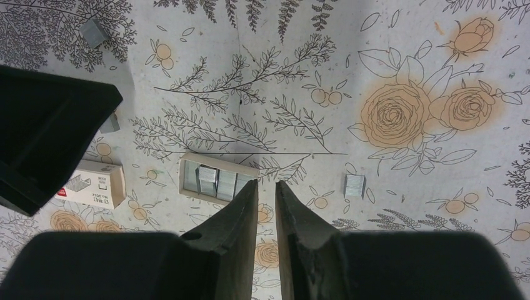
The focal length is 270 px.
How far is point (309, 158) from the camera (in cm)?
18.7
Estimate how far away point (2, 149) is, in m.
0.12
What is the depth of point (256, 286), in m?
0.24
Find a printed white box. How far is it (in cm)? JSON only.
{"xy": [94, 187], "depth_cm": 20.5}
